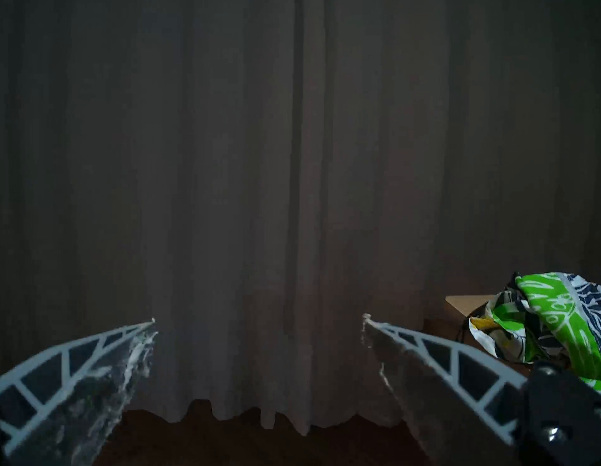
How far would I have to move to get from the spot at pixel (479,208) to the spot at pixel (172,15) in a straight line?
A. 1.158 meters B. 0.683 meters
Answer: A
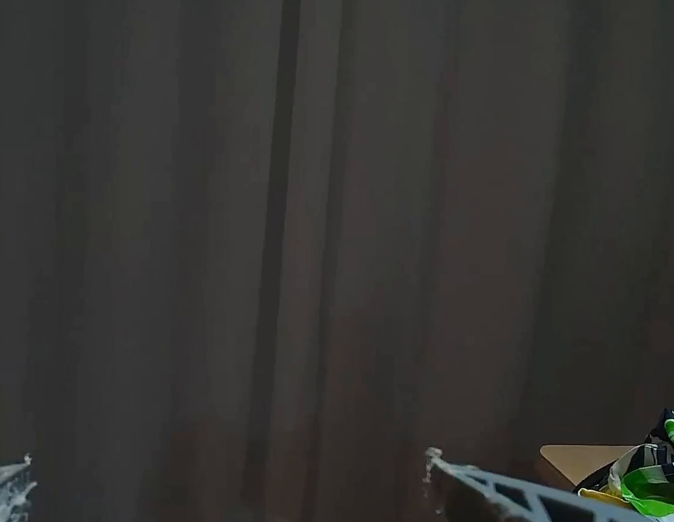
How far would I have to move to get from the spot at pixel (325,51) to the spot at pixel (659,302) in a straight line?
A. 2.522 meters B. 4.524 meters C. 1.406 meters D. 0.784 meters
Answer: D
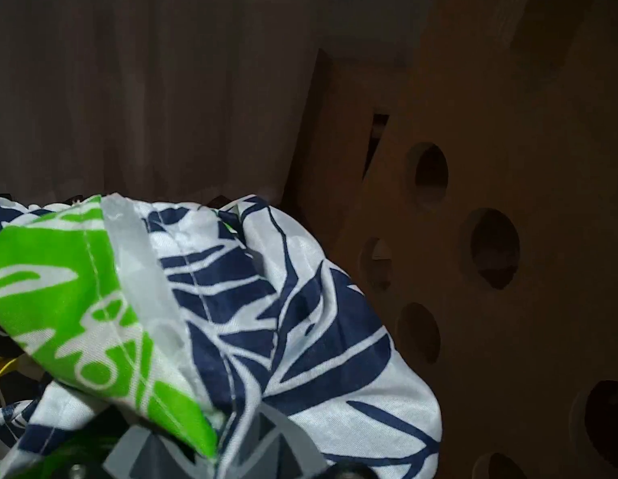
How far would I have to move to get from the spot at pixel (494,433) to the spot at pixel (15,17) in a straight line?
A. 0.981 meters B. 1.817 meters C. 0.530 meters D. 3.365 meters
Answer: A
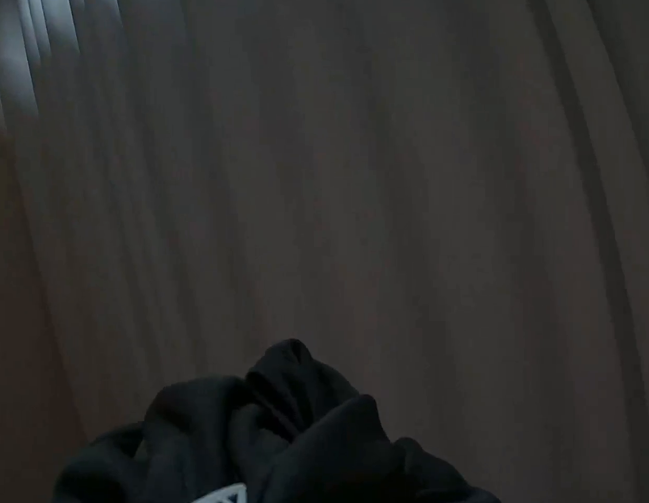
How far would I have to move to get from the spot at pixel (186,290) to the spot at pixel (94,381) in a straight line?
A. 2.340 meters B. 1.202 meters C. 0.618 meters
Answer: C
